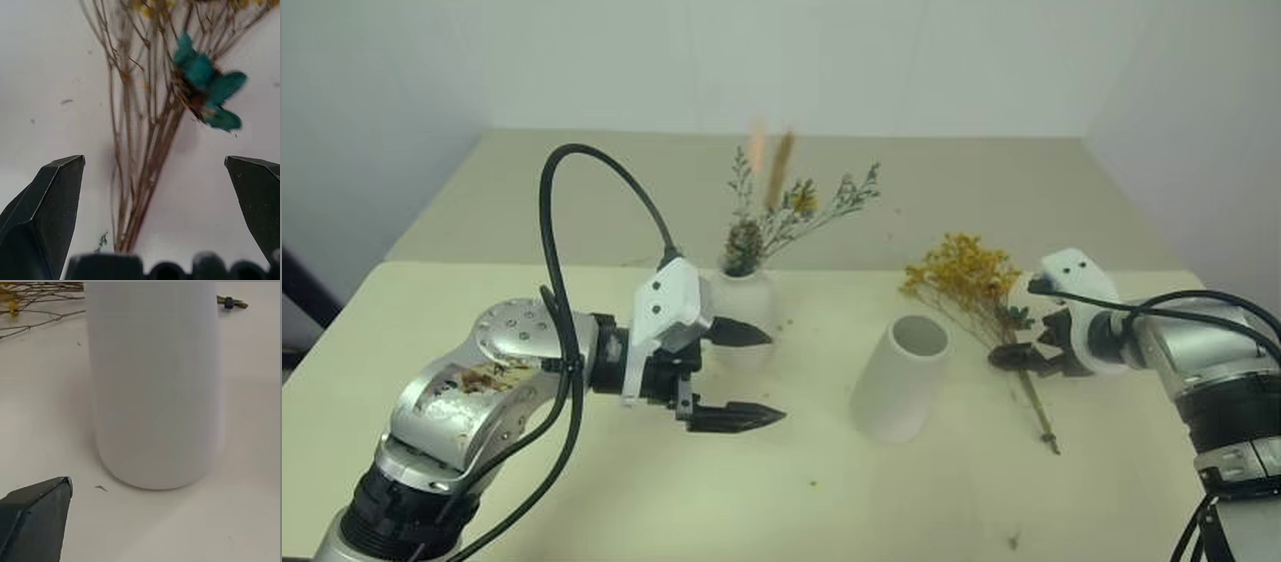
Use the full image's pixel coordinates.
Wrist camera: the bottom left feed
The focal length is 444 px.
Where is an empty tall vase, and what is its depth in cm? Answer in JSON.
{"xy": [150, 344], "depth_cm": 20.1}
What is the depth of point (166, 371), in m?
0.213
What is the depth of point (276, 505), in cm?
26.3
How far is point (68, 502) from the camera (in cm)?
10.0
